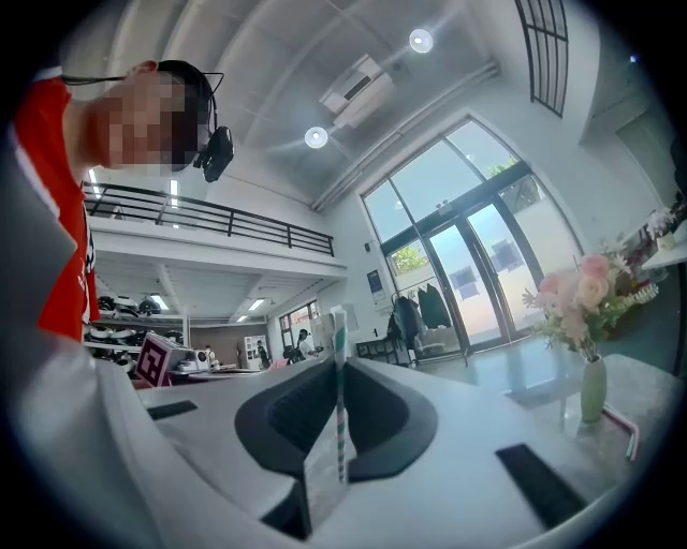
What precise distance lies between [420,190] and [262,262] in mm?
3790

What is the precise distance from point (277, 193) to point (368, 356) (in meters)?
4.799

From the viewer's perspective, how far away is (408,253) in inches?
139.30

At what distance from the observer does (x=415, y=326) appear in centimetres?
281.7

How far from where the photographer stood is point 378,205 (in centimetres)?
418.8

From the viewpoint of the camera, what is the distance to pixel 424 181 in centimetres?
332.9

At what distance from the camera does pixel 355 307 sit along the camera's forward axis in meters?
3.866

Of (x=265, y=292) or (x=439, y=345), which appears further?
(x=265, y=292)

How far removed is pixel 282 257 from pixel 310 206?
250.0 cm

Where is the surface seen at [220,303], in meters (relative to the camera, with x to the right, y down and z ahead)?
(-3.900, 0.978, 4.401)

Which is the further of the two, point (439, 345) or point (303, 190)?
point (303, 190)

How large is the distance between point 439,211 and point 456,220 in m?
0.412

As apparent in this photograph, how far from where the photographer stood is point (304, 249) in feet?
12.961

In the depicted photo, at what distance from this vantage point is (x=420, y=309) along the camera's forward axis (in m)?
2.988

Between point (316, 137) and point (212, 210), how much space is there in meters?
2.740

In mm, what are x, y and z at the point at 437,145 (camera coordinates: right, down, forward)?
(2328, -3176, 3061)

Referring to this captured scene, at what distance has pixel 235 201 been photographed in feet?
10.210

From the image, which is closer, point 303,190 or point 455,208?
point 455,208

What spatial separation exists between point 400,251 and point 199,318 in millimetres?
7587

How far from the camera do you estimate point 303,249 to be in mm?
3921

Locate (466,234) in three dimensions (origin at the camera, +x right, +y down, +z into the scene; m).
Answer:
(2.409, -0.766, 2.690)
